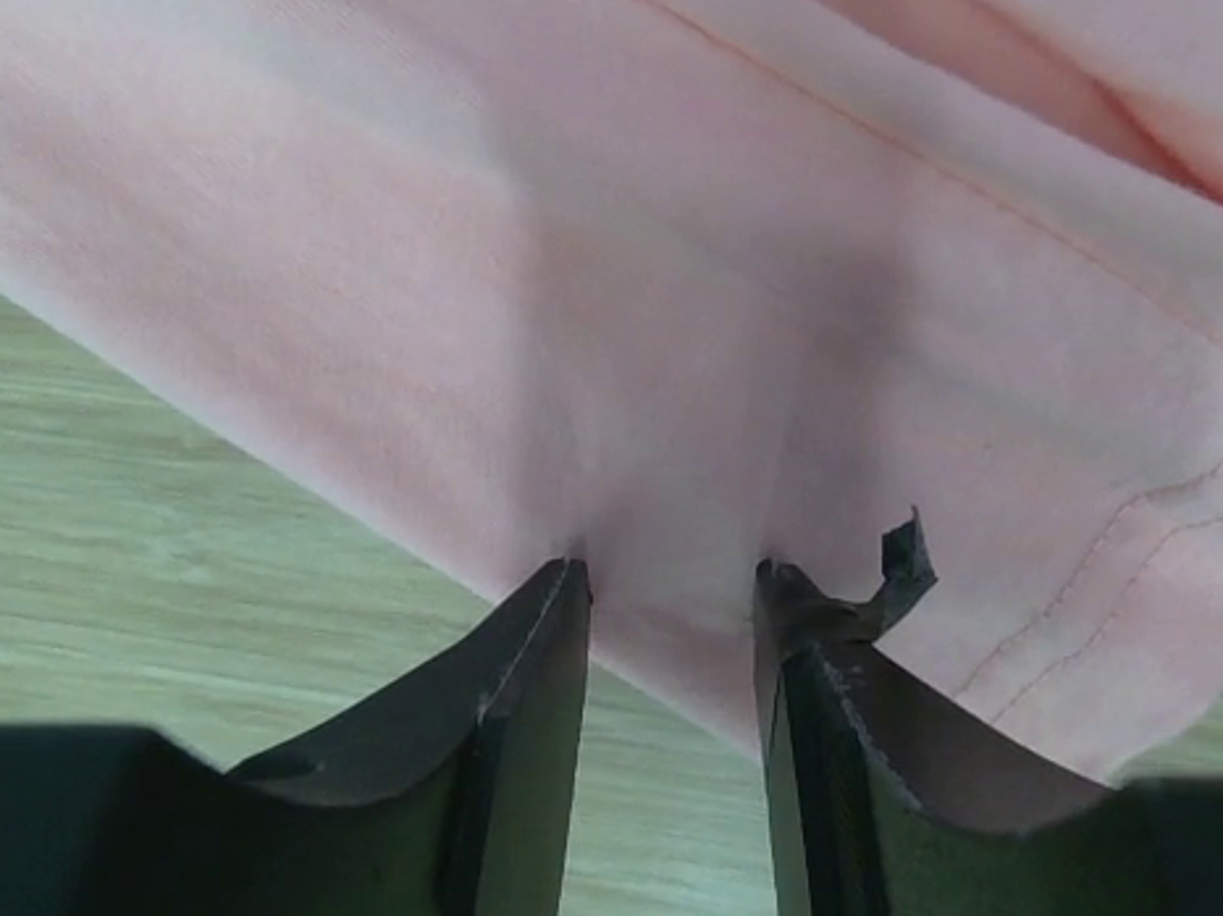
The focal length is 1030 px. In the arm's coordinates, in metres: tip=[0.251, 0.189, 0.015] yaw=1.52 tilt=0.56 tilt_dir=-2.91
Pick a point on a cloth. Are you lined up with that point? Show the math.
Cloth: at (667, 211)
Spot straight below the gripper: (670, 587)
Error right in the image ~ -0.001 m
Error up in the image ~ 0.054 m
Image right, in the arm's axes = (cos(yaw), sin(yaw)) = (cos(1.52), sin(1.52)) = (0.051, 0.999)
Image up, in the arm's axes = (-sin(yaw), cos(yaw)) = (-0.999, 0.051)
Move = error right * image right + error up * image up = -0.001 * (0.051, 0.999) + 0.054 * (-0.999, 0.051) = (-0.054, 0.002) m
Goal = tip + move = (0.251, 0.189) + (-0.054, 0.002) = (0.197, 0.191) m
Distance to move = sqrt((-0.054)**2 + 0.002**2) = 0.054 m
Lined up (within 0.02 m)? 0.054 >= 0.02, so no
